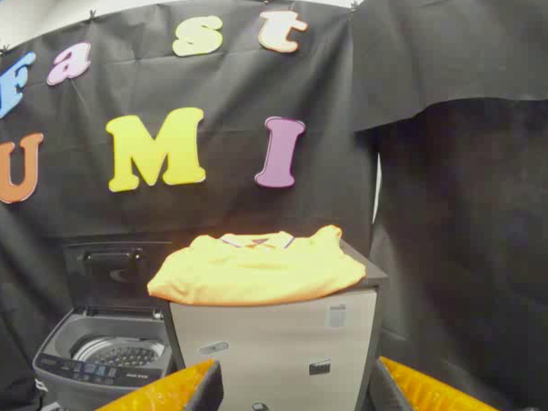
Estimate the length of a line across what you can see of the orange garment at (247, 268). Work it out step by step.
True size ≈ 34.3 cm
Edges: (154, 276), (356, 260)
Size in the image = sqrt((356 - 154)^2 + (276 - 260)^2) = 203 px
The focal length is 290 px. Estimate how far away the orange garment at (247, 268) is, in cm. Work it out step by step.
Distance from the camera = focal length * true size / size in the image = 290 * 34.3 / 203 = 49.0 cm
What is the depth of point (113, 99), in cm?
75.3
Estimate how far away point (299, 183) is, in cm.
104.9
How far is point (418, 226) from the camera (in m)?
0.836
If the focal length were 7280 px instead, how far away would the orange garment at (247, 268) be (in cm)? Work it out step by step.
Distance from the camera = focal length * true size / size in the image = 7280 * 34.3 / 203 = 1230.1 cm
